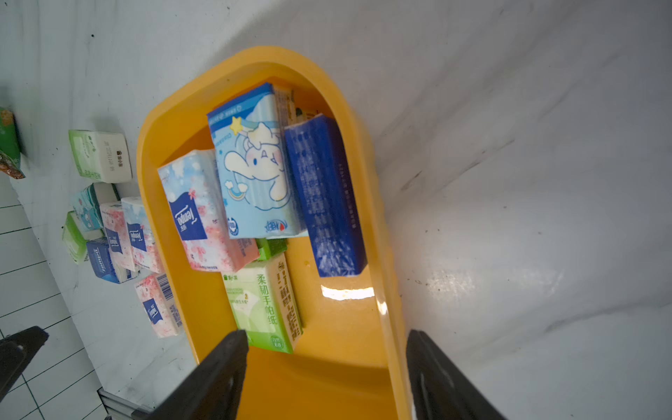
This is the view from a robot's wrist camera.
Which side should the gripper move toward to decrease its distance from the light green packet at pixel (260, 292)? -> Left.
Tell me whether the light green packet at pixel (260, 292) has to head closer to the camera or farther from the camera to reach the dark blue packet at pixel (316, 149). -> Closer.
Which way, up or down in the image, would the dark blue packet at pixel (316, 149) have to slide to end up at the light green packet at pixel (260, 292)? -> Down.
